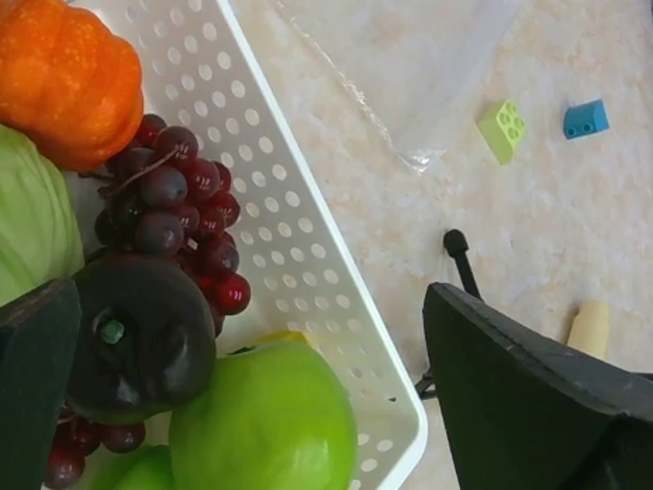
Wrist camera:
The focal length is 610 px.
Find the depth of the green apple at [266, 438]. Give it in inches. approximately 8.9 inches
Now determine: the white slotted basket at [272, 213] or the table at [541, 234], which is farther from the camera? the table
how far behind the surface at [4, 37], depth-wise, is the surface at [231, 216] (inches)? approximately 4.4 inches
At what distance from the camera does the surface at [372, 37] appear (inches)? approximately 18.4 inches
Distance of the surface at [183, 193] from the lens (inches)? approximately 10.2 inches
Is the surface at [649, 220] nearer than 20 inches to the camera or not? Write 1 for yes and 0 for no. 0
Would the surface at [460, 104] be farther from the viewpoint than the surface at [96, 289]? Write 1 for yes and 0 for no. 1
